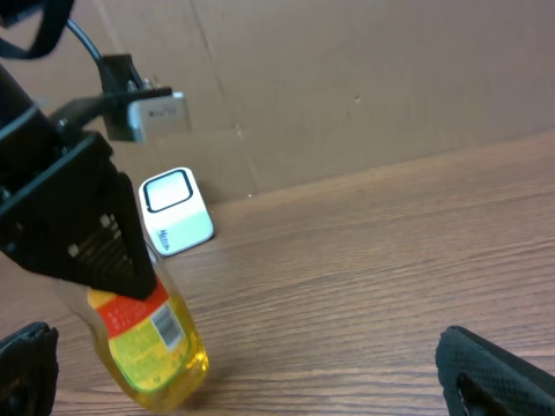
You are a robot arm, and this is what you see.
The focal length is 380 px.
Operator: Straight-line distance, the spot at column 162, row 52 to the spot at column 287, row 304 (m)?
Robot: 0.426 metres
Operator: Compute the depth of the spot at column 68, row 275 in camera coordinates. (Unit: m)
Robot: 0.182 metres
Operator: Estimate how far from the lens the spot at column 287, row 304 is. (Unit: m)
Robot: 0.382 metres
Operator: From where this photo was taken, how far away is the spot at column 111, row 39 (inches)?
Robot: 22.2 inches
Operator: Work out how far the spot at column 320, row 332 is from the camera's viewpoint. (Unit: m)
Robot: 0.339 metres
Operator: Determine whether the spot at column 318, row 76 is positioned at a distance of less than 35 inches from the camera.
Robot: Yes
